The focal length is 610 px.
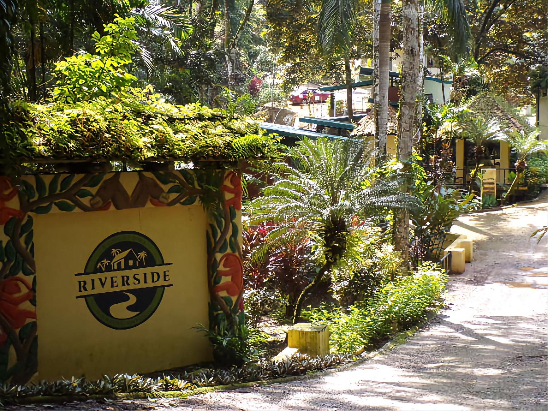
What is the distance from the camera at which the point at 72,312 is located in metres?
6.37

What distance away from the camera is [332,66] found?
93.6 feet

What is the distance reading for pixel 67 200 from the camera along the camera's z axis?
20.6 feet

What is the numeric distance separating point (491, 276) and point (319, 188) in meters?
5.39

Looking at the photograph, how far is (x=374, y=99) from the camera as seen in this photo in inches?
643

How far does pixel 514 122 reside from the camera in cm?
2558

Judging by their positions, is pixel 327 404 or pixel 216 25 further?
pixel 216 25

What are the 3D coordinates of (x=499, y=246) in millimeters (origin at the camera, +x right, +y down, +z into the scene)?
(5599, 1026, 15094)

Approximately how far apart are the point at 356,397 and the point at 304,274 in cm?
492

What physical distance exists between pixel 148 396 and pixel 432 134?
19820 mm

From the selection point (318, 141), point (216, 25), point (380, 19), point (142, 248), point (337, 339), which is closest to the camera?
point (142, 248)

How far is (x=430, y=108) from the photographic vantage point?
24.6 meters

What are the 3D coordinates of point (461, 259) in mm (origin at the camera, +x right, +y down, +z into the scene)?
(4064, 1161, 13148)

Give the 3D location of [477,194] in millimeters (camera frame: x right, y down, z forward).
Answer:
(7628, -406, 22750)

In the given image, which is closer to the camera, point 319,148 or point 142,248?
point 142,248

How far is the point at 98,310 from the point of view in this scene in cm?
650

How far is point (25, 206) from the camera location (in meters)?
6.05

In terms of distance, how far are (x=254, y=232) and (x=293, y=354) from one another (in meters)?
3.90

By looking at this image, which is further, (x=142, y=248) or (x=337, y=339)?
(x=337, y=339)

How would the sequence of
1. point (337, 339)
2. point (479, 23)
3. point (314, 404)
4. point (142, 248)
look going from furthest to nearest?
point (479, 23)
point (337, 339)
point (142, 248)
point (314, 404)

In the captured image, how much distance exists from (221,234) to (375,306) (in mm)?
3544

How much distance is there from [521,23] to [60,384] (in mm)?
28617

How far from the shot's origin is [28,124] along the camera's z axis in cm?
579
